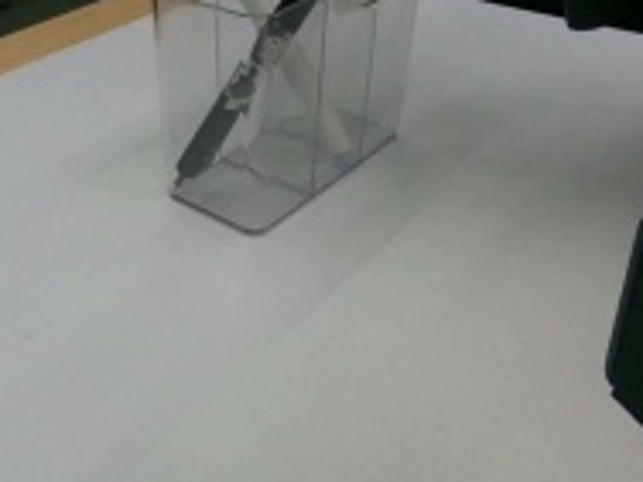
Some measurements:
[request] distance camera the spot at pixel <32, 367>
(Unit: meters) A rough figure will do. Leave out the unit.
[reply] 0.27
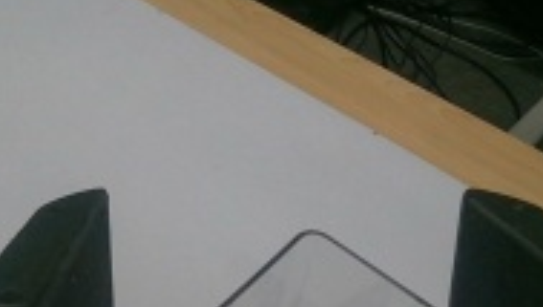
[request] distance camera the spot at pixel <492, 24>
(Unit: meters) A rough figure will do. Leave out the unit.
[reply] 2.04
